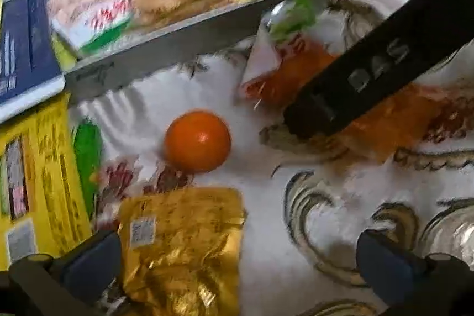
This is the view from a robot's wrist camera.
Q: If you average the pixel positions of the small orange fruit at pixel (x=197, y=137) and the yellow wrapper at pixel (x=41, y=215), is the result to the right or left of the yellow wrapper?
A: right
Q: Which side border of the image, left or right, has less space between it and the yellow wrapper?
A: left
